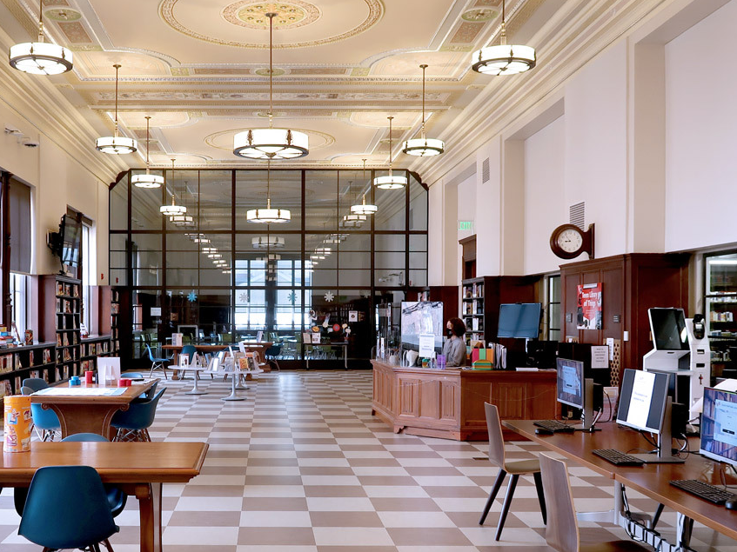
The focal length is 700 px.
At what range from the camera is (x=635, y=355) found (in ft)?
28.5

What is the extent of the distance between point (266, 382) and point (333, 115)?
6.12 metres

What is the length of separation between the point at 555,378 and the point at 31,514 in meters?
7.49

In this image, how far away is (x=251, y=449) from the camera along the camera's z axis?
7953 millimetres

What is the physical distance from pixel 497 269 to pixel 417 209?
6.05 meters

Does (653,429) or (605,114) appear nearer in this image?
(653,429)

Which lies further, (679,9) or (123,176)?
(123,176)

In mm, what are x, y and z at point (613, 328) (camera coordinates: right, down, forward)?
(2915, 642, 9055)

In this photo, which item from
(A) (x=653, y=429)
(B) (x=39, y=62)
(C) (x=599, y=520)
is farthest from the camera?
(B) (x=39, y=62)

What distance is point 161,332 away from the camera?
18.2 metres

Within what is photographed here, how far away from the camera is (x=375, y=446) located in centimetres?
849

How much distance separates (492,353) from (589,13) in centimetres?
441

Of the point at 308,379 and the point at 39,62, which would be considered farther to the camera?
the point at 308,379

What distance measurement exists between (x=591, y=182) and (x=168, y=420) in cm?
668

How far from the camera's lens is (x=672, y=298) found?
8.78m

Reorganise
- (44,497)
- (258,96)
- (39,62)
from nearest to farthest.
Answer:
1. (44,497)
2. (39,62)
3. (258,96)

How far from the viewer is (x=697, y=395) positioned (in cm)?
757

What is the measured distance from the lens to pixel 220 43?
10.2 m

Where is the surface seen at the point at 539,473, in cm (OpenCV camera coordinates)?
(128, 152, 561)

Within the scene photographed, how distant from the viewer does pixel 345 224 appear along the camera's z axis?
19287 mm

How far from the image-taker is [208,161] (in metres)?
18.2

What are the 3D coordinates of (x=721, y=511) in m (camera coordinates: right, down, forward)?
(1.51, 1.03, 3.31)

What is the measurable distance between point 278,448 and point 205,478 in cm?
173
